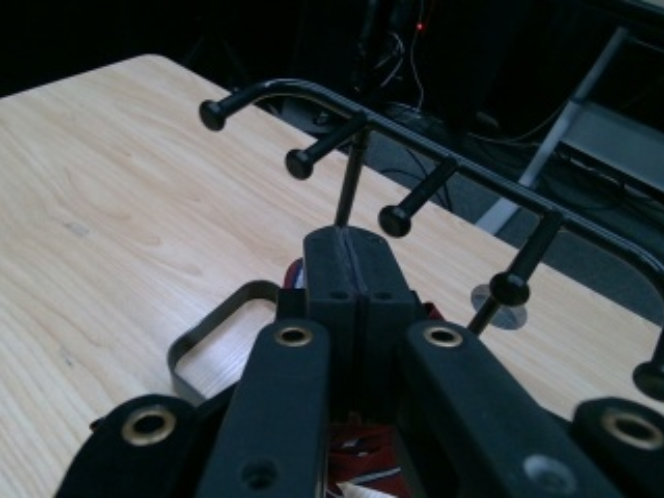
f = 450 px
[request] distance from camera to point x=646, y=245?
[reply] 1599 mm.
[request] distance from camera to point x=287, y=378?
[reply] 63 mm.
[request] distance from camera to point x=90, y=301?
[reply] 326 mm.
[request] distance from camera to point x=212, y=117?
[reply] 186 mm.
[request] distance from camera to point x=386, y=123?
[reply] 201 mm.
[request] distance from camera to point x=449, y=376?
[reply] 64 mm.
